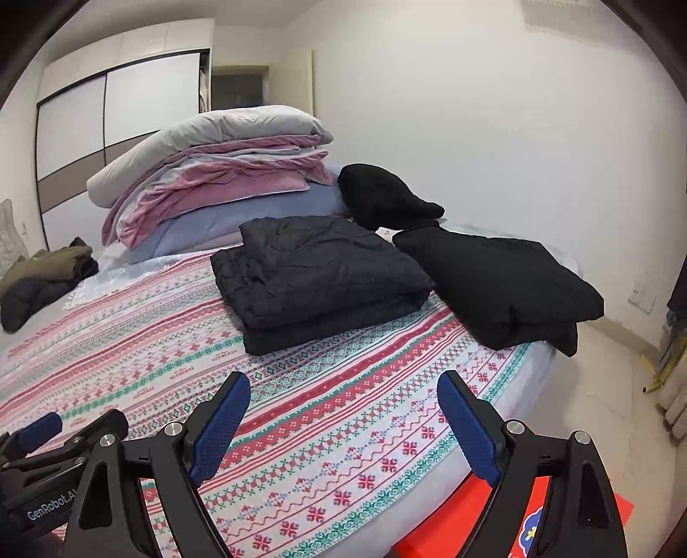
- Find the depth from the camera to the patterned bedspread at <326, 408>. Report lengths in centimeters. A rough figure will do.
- 28 cm
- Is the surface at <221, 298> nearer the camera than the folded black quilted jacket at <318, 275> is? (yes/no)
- no
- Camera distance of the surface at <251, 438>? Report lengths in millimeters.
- 239 mm
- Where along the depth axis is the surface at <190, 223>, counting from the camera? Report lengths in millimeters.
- 679 mm
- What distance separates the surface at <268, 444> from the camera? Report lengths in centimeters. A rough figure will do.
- 24 cm
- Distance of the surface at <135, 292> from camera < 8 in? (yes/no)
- no
